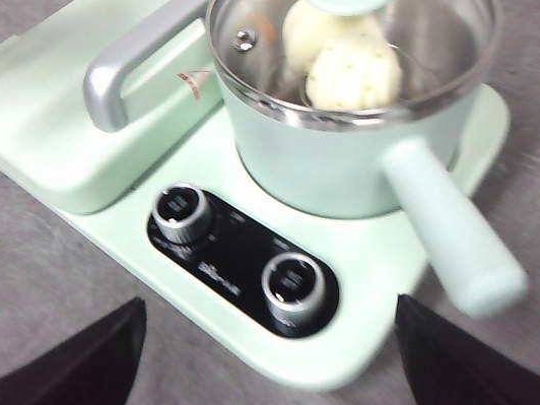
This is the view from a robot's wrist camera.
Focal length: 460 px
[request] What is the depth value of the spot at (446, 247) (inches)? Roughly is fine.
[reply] 8 inches.
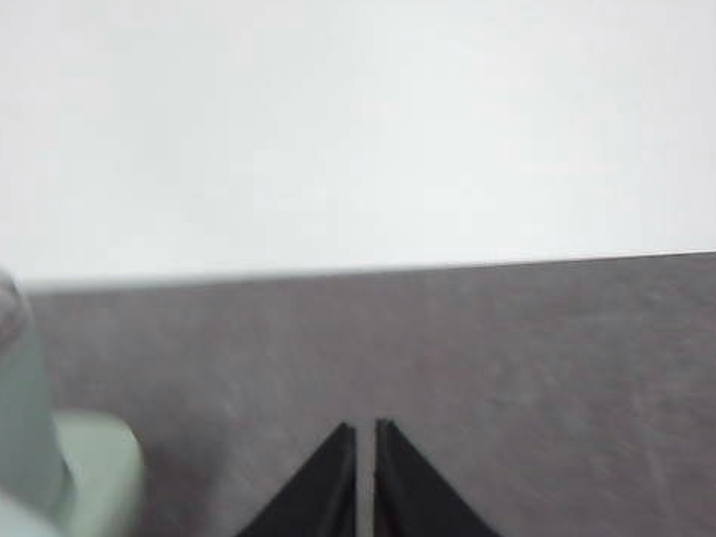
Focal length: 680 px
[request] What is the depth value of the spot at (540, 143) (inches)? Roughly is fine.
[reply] 28 inches.
